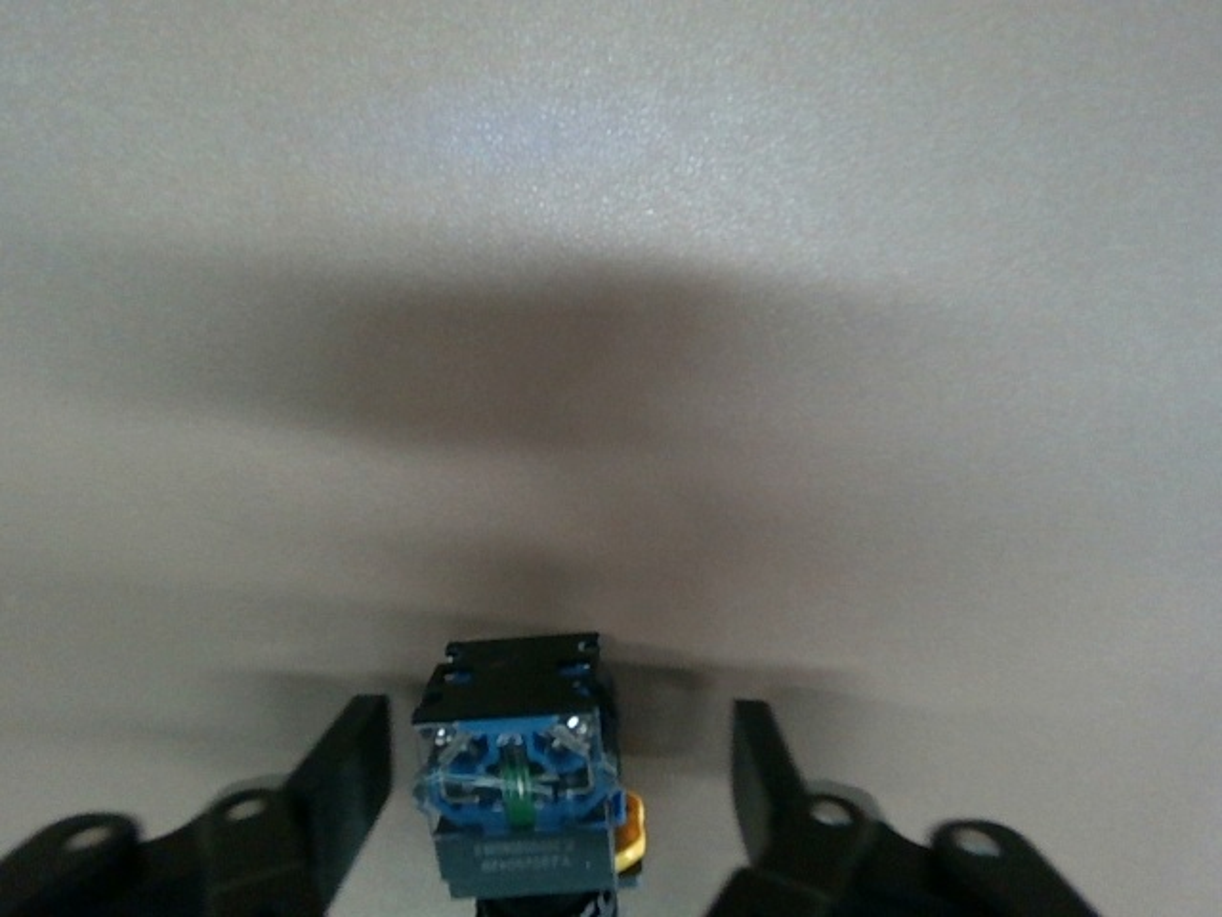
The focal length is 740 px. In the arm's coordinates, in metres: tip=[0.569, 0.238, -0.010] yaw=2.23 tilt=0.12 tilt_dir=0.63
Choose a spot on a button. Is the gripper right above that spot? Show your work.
Button: pixel (518, 784)
Where the gripper would land: (567, 730)
Gap right in the picture ≈ -0.006 m
Gap up in the picture ≈ 0.011 m, after correcting for the viewing angle (in raw pixels, the point is below the landing spot)
Picture right, in the arm's axes = (cos(yaw), sin(yaw)) = (cos(2.23), sin(2.23)) = (-0.612, 0.790)
Picture up, in the arm's axes = (-sin(yaw), cos(yaw)) = (-0.790, -0.612)
Move = gap right × picture right + gap up × picture up = -0.006 × (-0.612, 0.790) + 0.011 × (-0.790, -0.612) = (-0.005, -0.011) m
Target = tip + move = (0.569, 0.238) + (-0.005, -0.011) = (0.564, 0.227) m
Distance to move = √((-0.005)² + (-0.011)²) = 0.012 m
Lined up (within 0.02 m)? 0.012 < 0.02, so yes
